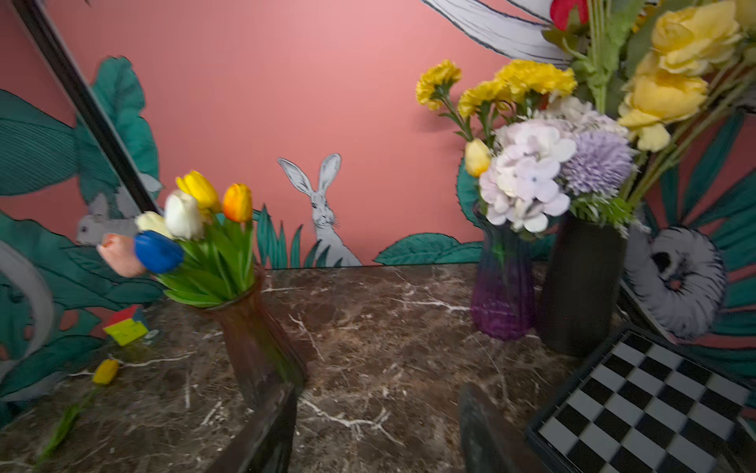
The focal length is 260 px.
Swinging the camera left or right would put the matte black vase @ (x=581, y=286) farther from the centre of view. Which is it?
(1) right (2) left
(2) left
If y grows downward from the top of the photo, does the lilac pompom bloom have a smaller y than the matte black vase?
(1) yes (2) no
(1) yes
